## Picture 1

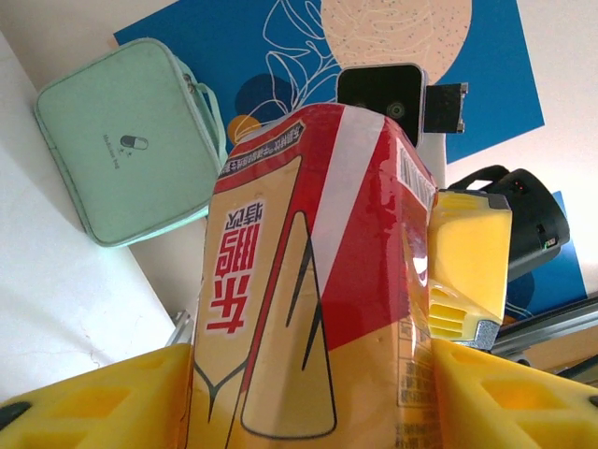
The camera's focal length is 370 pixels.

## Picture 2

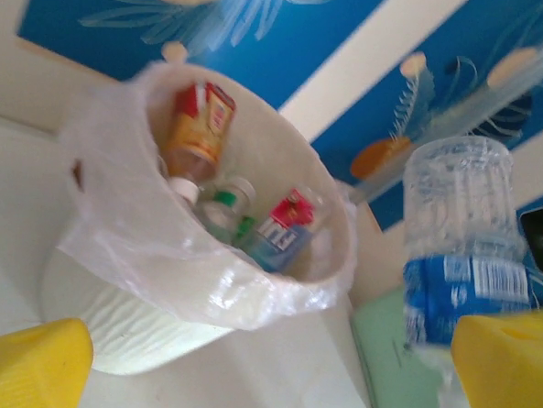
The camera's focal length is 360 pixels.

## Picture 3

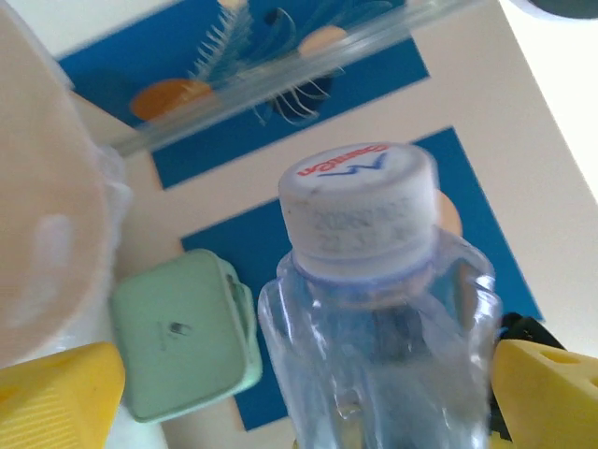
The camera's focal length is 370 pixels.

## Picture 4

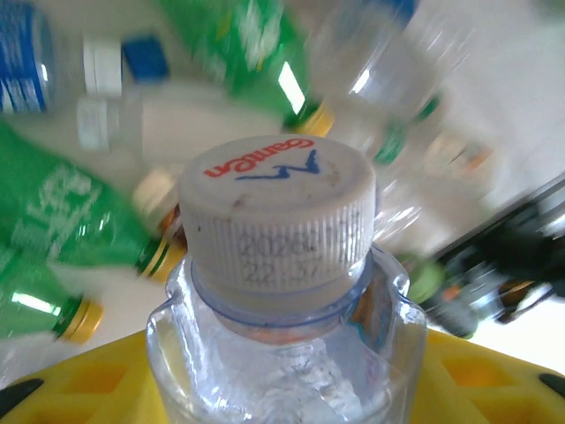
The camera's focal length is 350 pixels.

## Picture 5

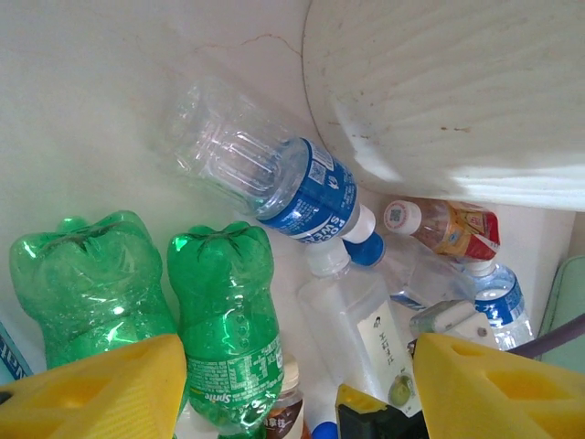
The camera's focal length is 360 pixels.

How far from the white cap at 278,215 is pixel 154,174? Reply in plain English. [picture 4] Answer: I get 21.3 cm.
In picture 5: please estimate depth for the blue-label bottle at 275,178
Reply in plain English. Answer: 21.9 cm from the camera.
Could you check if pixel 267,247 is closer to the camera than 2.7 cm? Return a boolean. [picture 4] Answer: false
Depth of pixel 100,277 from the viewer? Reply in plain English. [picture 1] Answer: The depth is 53.9 cm.
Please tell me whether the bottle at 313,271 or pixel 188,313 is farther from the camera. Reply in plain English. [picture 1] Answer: pixel 188,313
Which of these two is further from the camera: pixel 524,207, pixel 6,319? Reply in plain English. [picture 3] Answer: Pixel 524,207, by depth.
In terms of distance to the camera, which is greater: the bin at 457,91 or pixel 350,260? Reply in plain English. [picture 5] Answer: Pixel 350,260, it's more distant.
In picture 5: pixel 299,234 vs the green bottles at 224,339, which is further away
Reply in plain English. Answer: Pixel 299,234 is the more distant one.
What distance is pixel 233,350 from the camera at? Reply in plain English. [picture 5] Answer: Roughly 19.8 cm.
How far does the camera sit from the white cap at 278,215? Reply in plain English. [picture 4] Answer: 5.9 cm.
